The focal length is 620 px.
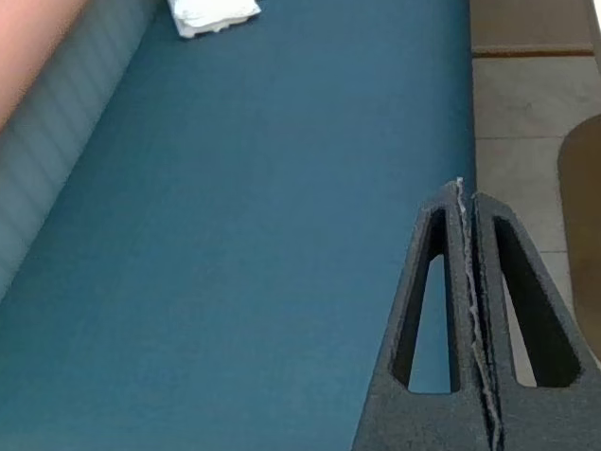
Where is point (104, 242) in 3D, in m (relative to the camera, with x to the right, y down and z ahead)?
(-0.219, 0.019, 0.754)

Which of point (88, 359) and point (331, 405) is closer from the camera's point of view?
point (331, 405)

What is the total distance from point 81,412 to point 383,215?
358mm

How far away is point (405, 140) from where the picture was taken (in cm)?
75.4

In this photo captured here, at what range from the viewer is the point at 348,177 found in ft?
2.404

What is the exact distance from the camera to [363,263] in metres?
0.650

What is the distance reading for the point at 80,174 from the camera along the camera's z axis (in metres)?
0.842

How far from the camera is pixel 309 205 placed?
0.719 m

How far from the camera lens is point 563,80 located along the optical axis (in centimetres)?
149.7

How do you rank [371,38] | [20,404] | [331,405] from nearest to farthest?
1. [331,405]
2. [20,404]
3. [371,38]

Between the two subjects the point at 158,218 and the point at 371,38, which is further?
the point at 371,38

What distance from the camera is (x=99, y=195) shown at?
806 mm

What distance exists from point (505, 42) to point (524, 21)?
0.077 meters

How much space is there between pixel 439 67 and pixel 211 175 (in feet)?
1.111

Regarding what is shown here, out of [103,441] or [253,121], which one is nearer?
[103,441]

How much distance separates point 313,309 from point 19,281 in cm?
34.3

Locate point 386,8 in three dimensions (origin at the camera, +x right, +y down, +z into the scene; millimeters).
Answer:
(136, -339, 953)

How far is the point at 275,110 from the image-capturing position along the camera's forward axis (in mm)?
841

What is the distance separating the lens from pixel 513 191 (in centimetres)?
130.7

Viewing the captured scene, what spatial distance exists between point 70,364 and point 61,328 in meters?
0.048

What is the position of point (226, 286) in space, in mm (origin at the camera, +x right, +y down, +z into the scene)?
(-74, 64, 672)

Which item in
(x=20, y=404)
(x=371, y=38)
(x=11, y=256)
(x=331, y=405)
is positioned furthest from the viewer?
(x=371, y=38)

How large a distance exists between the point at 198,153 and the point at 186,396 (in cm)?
33.3
